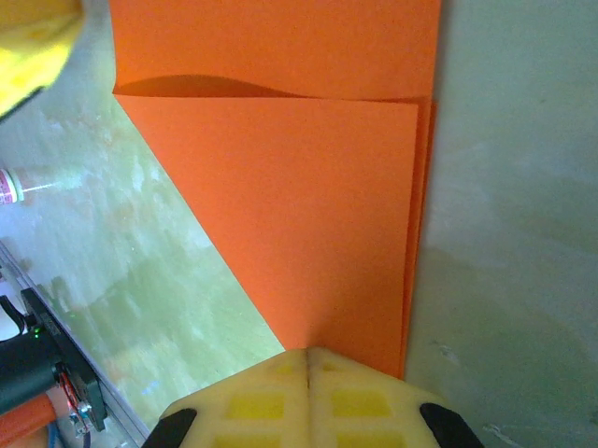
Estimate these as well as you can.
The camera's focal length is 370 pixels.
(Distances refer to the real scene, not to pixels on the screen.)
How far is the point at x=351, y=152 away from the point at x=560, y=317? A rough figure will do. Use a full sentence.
The vector from the point at x=351, y=152 to the point at x=560, y=317 has a length of 0.04 meters.
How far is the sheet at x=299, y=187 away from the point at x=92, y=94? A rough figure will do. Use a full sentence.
The vector from the sheet at x=299, y=187 to the point at x=92, y=94 has a length of 0.11 meters.
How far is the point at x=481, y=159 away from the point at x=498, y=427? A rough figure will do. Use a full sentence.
The vector from the point at x=481, y=159 to the point at x=498, y=427 has a length of 0.05 meters.
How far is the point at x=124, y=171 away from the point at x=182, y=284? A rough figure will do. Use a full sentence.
The vector from the point at x=124, y=171 to the point at x=182, y=284 has a length of 0.05 meters.
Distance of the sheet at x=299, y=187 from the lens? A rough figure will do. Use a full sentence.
In this image, the depth of the sheet at x=299, y=187 is roughly 0.08 meters.
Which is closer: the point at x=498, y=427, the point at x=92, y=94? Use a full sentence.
Between the point at x=498, y=427 and the point at x=92, y=94, the one closer to the camera is the point at x=498, y=427.
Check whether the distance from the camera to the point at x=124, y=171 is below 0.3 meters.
Yes.
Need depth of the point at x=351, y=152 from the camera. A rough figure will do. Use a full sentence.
Relative to the camera, the point at x=351, y=152 sits at a depth of 0.07 meters.
